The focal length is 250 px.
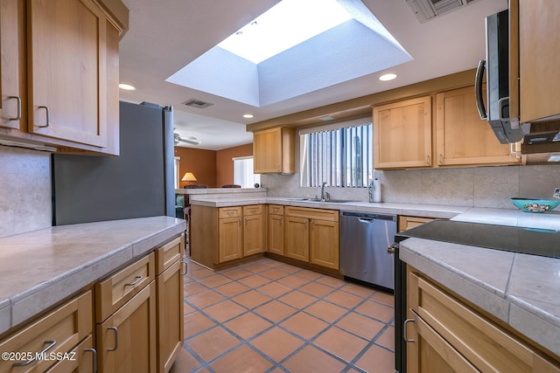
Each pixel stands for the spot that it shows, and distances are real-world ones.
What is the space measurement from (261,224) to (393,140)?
6.86ft

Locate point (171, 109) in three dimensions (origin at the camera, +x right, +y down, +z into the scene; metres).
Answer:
(-0.87, -0.62, 2.04)

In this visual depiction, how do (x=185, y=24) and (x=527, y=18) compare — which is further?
(x=185, y=24)

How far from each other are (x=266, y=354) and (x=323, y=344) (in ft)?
1.34

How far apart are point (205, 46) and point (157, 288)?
174cm

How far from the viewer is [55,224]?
59.3 inches

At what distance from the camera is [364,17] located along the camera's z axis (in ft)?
6.85

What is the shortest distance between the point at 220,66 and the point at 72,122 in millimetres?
2079

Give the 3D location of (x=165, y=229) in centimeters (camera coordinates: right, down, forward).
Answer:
(-63, 24, 140)

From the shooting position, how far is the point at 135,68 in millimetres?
2279

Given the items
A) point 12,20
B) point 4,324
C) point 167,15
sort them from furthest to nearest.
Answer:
1. point 167,15
2. point 12,20
3. point 4,324

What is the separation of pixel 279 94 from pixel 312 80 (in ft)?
1.66

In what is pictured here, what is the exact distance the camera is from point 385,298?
98.8 inches

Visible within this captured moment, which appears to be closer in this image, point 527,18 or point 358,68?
point 527,18

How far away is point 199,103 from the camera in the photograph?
10.8ft

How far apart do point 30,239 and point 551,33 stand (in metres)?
1.96

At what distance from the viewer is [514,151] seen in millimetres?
1919

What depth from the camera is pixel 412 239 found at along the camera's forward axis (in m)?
1.10

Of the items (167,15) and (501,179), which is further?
(501,179)

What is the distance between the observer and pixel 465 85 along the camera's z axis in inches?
92.1

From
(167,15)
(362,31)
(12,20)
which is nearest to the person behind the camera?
(12,20)

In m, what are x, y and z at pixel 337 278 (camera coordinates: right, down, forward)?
(0.69, 1.10, 3.05)

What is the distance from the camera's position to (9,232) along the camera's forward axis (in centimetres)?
124
